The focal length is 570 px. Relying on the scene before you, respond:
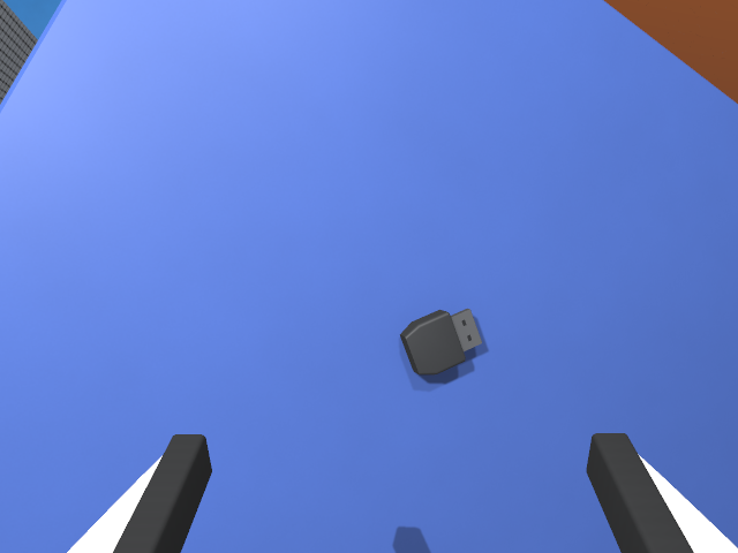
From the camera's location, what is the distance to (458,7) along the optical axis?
211mm

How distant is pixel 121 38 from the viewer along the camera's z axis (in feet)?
0.600

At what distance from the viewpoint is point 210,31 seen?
19.0 cm

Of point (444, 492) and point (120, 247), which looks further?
point (444, 492)

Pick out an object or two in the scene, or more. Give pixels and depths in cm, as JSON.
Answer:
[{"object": "plug", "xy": [439, 340], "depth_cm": 20.6}]

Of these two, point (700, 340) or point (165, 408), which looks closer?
point (165, 408)

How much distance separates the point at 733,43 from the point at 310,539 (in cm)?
78.7

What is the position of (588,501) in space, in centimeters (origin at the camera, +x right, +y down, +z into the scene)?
(9.2, 9.4, 23.6)

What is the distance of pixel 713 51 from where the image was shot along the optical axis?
73.1 centimetres

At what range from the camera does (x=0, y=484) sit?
0.591 ft

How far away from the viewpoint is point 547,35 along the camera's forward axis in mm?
221

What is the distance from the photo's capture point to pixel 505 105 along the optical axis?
0.218 metres

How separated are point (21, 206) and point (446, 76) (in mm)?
152

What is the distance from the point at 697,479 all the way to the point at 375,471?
14.8cm

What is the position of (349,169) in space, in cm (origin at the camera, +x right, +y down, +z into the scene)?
(-0.7, -3.8, 20.4)

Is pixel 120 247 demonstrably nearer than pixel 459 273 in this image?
Yes

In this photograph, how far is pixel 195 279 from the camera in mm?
192

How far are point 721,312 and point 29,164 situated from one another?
0.276 meters
